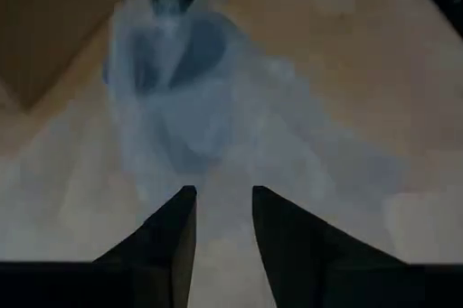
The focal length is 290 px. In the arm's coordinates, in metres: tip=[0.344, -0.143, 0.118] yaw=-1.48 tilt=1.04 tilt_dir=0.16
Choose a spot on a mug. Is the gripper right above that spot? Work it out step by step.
Mug: pixel (174, 82)
Going straight down, the gripper lands at: (231, 283)
Offset right in the picture ≈ -0.046 m
Offset up in the picture ≈ 0.210 m
Picture right, in the arm's axes = (cos(yaw), sin(yaw)) = (cos(-1.48), sin(-1.48)) = (0.091, -0.996)
Picture up, in the arm's axes = (-sin(yaw), cos(yaw)) = (0.996, 0.091)
Move = offset right * picture right + offset up * picture up = -0.046 * (0.091, -0.996) + 0.210 * (0.996, 0.091) = (0.205, 0.065) m
Goal = tip + move = (0.344, -0.143) + (0.205, 0.065) = (0.549, -0.078) m
Length of the move = sqrt(0.205^2 + 0.065^2) = 0.215 m
Lined up (within 0.02 m)? 0.215 >= 0.02, so no
